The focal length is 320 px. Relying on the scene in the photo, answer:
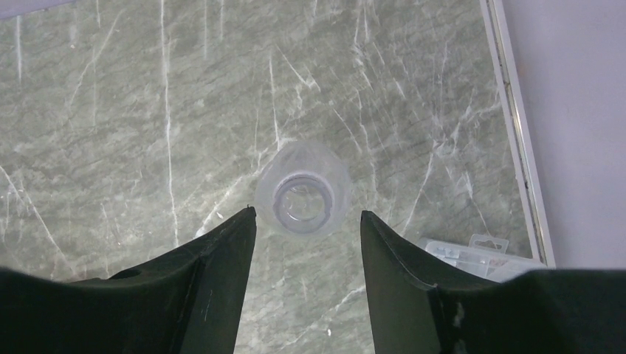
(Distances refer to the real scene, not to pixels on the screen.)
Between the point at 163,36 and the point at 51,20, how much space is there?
11.3 cm

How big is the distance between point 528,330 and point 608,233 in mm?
418

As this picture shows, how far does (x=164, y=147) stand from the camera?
345 millimetres

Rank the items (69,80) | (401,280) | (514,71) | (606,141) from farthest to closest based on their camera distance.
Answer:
(514,71), (69,80), (606,141), (401,280)

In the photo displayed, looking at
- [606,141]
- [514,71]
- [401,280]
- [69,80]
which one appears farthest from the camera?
[514,71]

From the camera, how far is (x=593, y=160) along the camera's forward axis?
1.081ft

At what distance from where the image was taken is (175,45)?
13.23 inches

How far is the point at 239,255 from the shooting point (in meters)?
0.121

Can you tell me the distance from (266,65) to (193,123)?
10.1 centimetres

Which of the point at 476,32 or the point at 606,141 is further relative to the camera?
the point at 476,32

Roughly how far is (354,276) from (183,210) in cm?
20.7

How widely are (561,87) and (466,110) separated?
0.099 metres

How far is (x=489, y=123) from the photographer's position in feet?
1.196

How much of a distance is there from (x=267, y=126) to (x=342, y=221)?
13.6cm

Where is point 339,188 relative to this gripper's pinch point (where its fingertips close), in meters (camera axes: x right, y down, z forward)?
(0.029, -0.004, 0.212)

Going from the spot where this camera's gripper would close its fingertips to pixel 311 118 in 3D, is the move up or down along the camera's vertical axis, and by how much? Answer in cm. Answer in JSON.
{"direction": "up", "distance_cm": 8.1}

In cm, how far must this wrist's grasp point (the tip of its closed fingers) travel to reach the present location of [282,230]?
21.9

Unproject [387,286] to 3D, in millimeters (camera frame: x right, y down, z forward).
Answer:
(19, 30, 87)

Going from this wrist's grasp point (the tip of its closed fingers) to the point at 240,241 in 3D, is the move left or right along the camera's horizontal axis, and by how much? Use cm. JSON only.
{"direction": "left", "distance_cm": 2.4}

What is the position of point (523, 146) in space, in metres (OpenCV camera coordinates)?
(0.239, -0.034, 0.372)

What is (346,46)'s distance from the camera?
0.347 m

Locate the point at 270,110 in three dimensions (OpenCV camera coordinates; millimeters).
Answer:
(-52, -71, 348)

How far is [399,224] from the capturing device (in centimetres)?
36.9

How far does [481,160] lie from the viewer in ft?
1.207

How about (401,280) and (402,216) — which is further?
(402,216)

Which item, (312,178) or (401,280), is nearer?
(401,280)

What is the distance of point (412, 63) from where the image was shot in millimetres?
353
